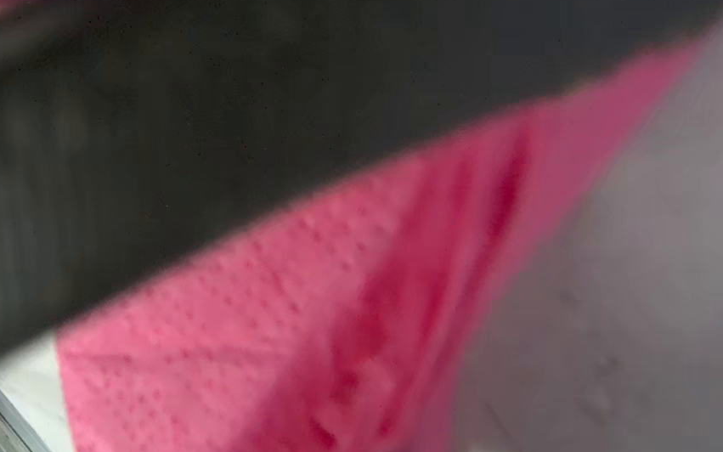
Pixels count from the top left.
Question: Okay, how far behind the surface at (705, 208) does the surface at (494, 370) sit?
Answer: 21 mm

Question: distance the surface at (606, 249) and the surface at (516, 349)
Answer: 17 mm

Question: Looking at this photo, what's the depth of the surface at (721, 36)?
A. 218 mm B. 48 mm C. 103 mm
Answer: B. 48 mm

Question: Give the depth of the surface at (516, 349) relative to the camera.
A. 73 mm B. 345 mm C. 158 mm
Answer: A. 73 mm

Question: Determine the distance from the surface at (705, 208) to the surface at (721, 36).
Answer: 14 mm

